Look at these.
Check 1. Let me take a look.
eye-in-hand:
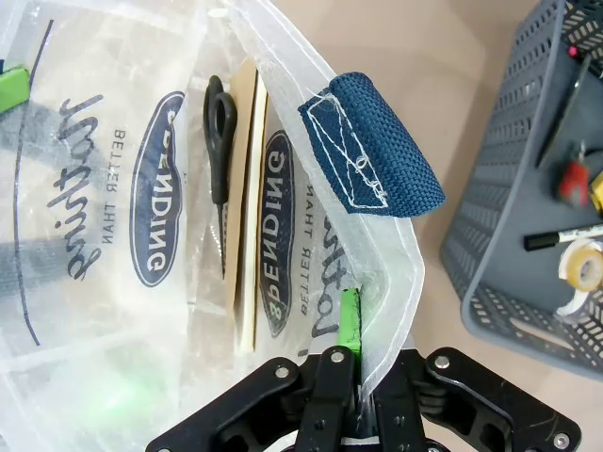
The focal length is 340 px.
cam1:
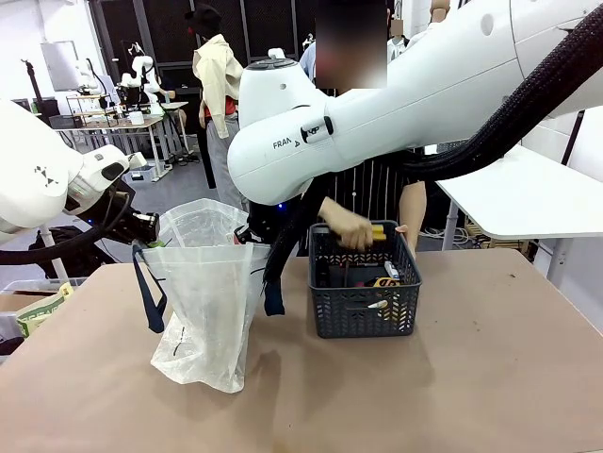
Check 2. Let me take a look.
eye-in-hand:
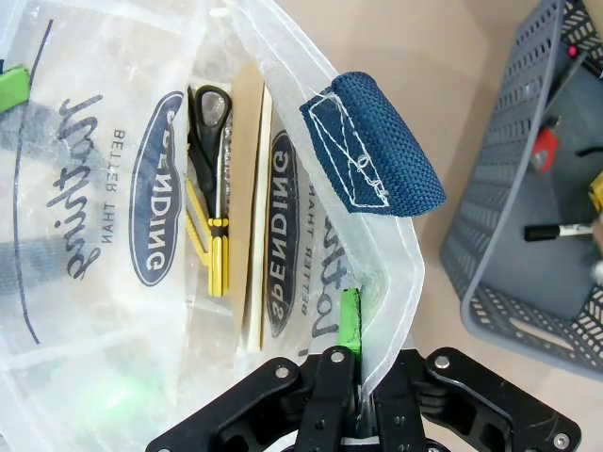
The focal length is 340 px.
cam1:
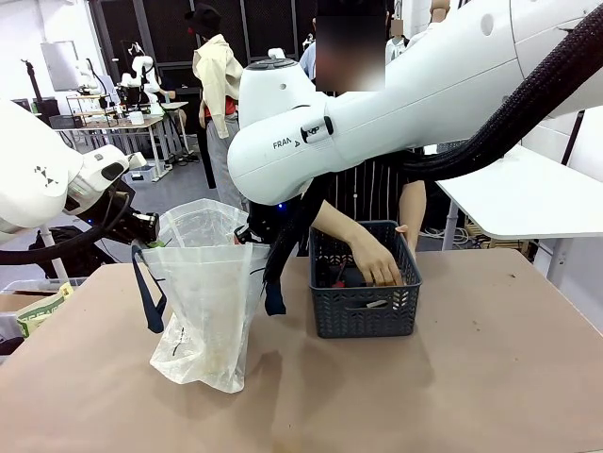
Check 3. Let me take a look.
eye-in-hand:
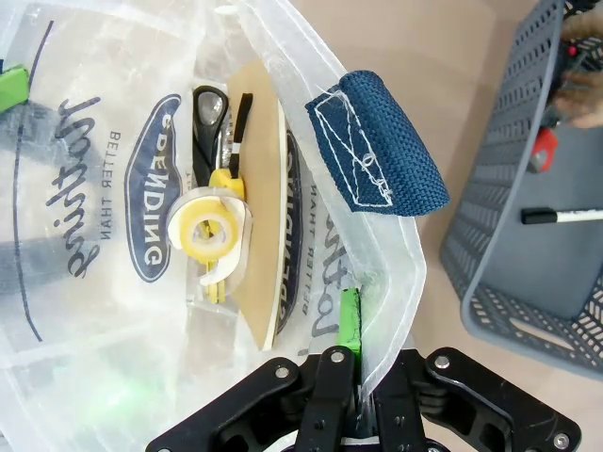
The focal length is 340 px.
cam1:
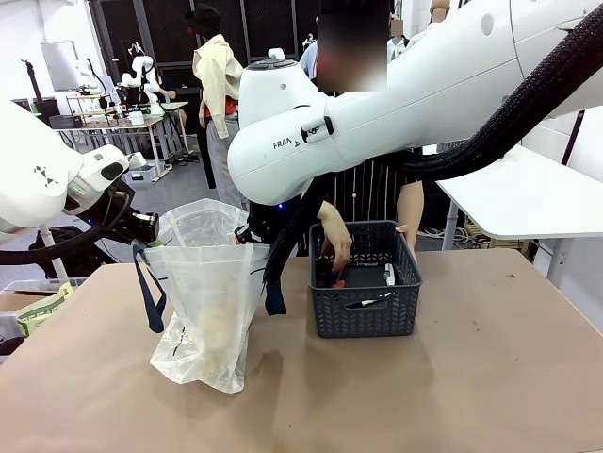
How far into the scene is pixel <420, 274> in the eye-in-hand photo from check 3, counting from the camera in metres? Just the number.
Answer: 0.109
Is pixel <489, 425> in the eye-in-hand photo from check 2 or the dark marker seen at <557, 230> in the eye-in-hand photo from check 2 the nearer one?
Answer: pixel <489, 425> in the eye-in-hand photo from check 2
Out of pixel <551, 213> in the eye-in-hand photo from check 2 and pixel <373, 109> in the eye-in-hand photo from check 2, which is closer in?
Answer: pixel <373, 109> in the eye-in-hand photo from check 2
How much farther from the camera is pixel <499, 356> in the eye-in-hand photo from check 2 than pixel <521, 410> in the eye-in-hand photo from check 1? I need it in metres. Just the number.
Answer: 0.243
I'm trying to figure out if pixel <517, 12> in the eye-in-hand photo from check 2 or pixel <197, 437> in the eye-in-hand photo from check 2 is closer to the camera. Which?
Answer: pixel <197, 437> in the eye-in-hand photo from check 2
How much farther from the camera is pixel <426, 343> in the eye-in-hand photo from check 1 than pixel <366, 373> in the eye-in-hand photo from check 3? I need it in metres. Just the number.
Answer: 0.224
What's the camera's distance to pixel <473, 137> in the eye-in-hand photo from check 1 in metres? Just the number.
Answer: 0.301
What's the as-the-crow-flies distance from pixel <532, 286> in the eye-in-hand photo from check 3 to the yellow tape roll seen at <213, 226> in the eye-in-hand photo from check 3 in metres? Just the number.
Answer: 0.318
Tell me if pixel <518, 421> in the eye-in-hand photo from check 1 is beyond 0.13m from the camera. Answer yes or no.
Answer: no
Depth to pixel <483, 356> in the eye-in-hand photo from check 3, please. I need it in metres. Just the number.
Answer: 0.317
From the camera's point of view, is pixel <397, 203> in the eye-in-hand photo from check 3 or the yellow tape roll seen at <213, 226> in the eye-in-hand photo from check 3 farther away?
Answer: yellow tape roll seen at <213, 226> in the eye-in-hand photo from check 3
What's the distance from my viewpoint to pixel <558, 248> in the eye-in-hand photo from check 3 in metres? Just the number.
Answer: 0.289
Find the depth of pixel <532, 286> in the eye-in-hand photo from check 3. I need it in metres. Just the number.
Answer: 0.299
